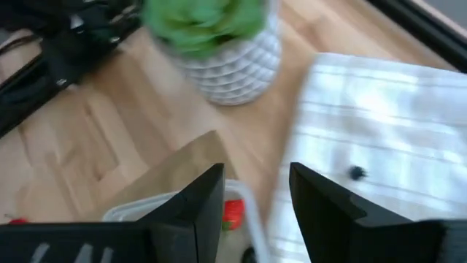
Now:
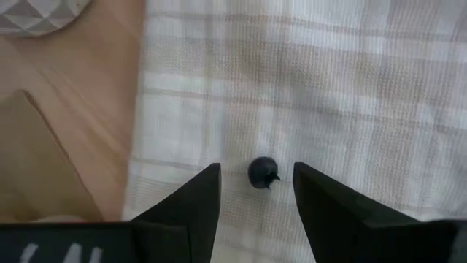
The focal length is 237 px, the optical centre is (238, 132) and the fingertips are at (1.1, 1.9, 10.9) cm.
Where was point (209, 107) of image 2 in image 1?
[328, 142]
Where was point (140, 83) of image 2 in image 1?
[293, 130]
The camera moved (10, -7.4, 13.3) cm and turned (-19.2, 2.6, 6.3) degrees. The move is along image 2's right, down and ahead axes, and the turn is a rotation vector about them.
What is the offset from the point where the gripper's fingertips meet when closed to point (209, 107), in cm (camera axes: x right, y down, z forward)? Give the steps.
Same point in image 1: (328, 142)
Lens distortion: small
With the camera's turn undone = (328, 142) rotated by (19.2, -2.6, -6.3) degrees = (316, 51)
Disparity in x = 316 - 209 = 107 px
Pixels from centre = 316 - 238 = 78 px
Depth = (focal length · move right - pixels from centre · move ahead) / disparity = (237 · 10 - 78 · 13.3) / 107 = (2370 - 1037.4) / 107 = 1332.6 / 107 = 12.5 cm
Right of the camera = (x - centre x) · depth / focal length = (209 - 238) · 12.5 / 237 = -1.5 cm
Down from the camera = (y - centre y) · depth / focal length = (107 - 132) · 12.5 / 237 = -1.3 cm
Offset = (right, down, depth) - fingertips = (-1.5, -1.3, 12.5) - (1.1, 1.9, 10.9) = (-2.6, -3.2, 1.6) cm
Between the fingers? no
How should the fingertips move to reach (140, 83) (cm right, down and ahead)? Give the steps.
Same point in image 1: (293, 130)
Lens distortion: small
With the camera's turn undone = (293, 130) rotated by (19.2, -2.6, -6.3) degrees = (280, 42)
Disparity in x = 280 - 140 = 140 px
Pixels from centre = 280 - 238 = 42 px
Depth = (focal length · move right - pixels from centre · move ahead) / disparity = (237 · 10 - 42 · 13.3) / 140 = (2370 - 558.6) / 140 = 1811.4 / 140 = 12.9 cm
Right of the camera = (x - centre x) · depth / focal length = (140 - 238) · 12.9 / 237 = -5.3 cm
Down from the camera = (y - centre y) · depth / focal length = (83 - 132) · 12.9 / 237 = -2.7 cm
Offset = (right, down, depth) - fingertips = (-5.3, -2.7, 12.9) - (1.1, 1.9, 10.9) = (-6.4, -4.6, 2.0) cm
Between the fingers? no
